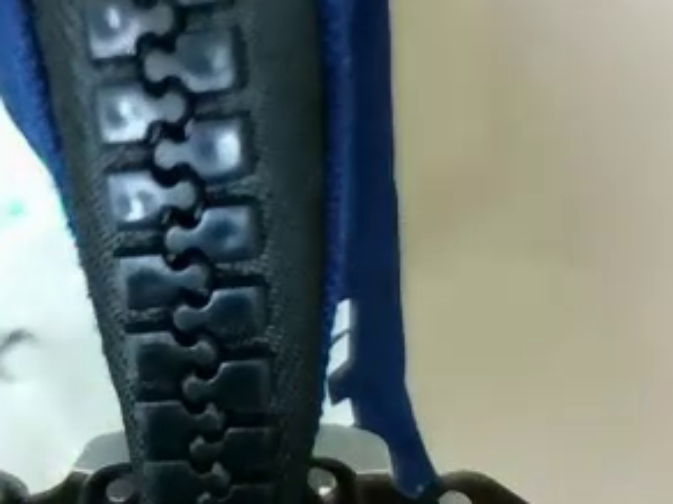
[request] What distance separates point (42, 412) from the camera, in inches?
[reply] 14.2
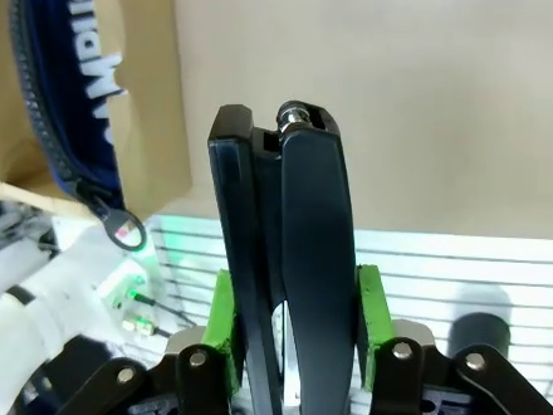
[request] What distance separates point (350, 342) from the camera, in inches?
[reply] 5.2
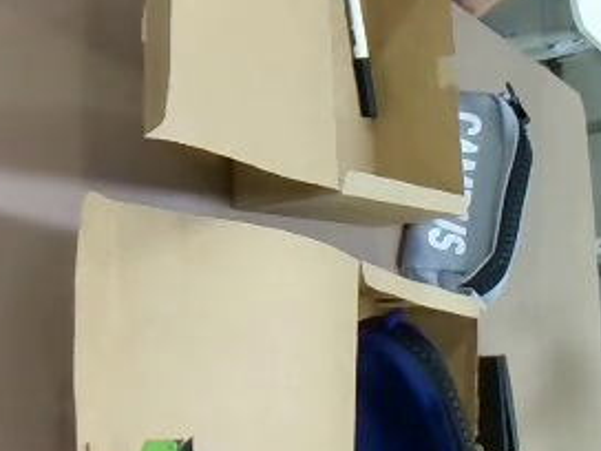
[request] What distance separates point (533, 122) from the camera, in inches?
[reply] 39.5
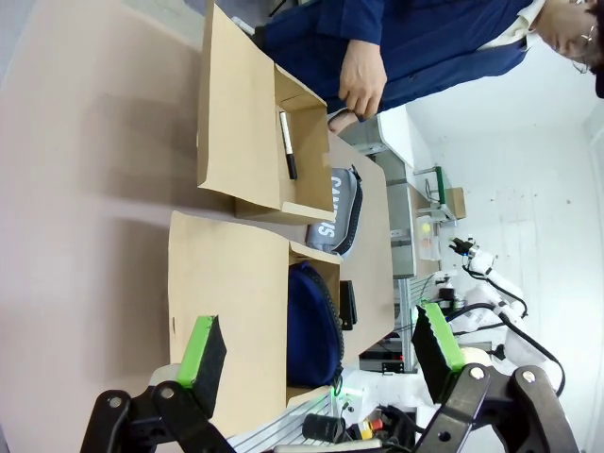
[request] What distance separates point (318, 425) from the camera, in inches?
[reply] 33.8
